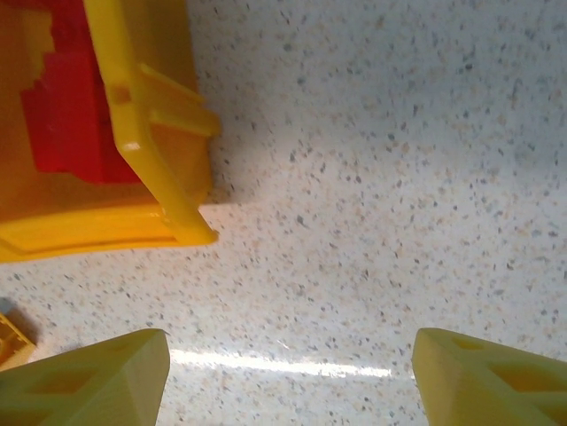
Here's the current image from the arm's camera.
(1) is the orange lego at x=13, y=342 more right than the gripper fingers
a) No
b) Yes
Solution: a
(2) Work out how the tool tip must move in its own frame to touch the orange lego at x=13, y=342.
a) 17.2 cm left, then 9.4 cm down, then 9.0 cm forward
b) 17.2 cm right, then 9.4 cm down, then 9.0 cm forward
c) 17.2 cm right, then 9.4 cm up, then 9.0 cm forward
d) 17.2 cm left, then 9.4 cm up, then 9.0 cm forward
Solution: a
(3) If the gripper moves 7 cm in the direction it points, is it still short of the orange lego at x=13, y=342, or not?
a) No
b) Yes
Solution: b
